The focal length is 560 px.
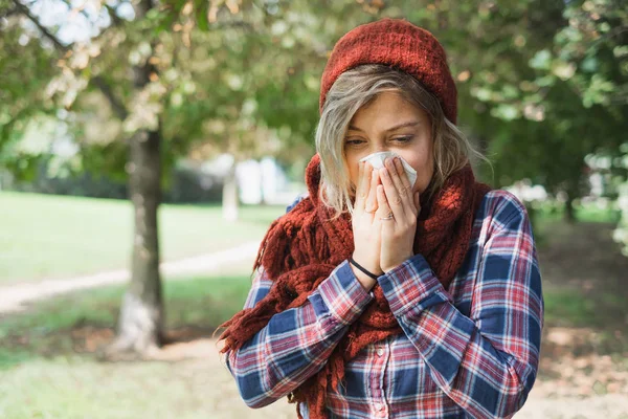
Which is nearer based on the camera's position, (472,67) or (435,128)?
(435,128)

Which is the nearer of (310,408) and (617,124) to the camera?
(310,408)

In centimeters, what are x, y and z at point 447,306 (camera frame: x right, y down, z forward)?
(32, 24, 137)

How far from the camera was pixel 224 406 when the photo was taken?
17.6ft

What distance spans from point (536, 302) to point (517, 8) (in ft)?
17.9

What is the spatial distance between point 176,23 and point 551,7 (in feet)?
15.1

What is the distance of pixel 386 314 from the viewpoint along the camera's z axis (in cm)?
143

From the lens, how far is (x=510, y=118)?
21.6 feet

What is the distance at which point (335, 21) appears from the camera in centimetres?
645

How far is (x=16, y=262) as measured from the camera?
12836mm

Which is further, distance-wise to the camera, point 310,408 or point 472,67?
point 472,67

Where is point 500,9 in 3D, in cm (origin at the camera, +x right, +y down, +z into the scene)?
(196, -209, 589)

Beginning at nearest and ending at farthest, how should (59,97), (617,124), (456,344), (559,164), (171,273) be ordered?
1. (456,344)
2. (59,97)
3. (617,124)
4. (559,164)
5. (171,273)

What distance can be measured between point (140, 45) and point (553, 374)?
5542 mm

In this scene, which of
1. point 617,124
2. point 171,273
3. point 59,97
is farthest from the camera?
point 171,273

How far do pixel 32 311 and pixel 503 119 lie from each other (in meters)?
7.75

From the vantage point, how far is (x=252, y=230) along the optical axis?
2305cm

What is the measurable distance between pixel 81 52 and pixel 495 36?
4.69 m

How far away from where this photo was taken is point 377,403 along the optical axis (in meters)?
1.47

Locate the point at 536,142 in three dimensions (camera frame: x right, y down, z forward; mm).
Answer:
(3393, -1014, 8562)

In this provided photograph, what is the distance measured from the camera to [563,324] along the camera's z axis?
8602 millimetres

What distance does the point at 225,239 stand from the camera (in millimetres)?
20016

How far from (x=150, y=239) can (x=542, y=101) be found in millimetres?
4953
